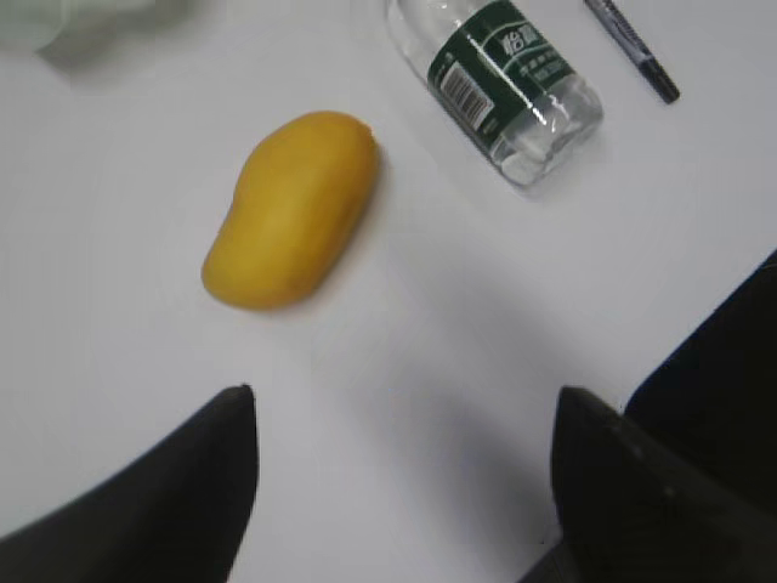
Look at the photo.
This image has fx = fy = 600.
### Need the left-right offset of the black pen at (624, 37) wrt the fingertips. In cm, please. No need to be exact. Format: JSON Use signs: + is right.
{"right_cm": 13}

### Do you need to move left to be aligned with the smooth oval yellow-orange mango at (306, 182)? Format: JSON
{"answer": true}

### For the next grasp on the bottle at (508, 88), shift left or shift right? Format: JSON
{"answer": "right"}

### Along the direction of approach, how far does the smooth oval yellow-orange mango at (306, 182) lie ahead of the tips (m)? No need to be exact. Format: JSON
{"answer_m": 0.19}

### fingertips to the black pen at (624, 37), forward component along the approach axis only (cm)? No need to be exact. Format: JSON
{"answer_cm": 26}

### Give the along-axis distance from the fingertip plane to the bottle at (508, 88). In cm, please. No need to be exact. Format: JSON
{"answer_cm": 20}

